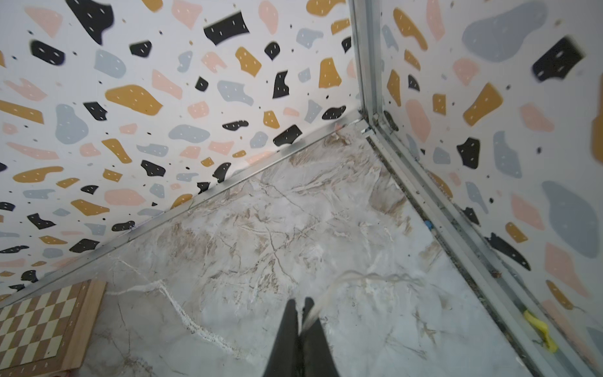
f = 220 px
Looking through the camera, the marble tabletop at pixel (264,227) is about 352 mm away.
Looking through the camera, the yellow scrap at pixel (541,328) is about 234 mm away.
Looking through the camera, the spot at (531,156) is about 187 mm away.
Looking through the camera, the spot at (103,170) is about 367 mm away.
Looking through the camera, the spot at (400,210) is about 296 mm away.
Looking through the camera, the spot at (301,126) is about 424 mm away.
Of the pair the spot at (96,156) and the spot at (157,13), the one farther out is the spot at (96,156).
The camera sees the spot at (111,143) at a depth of 340 mm.
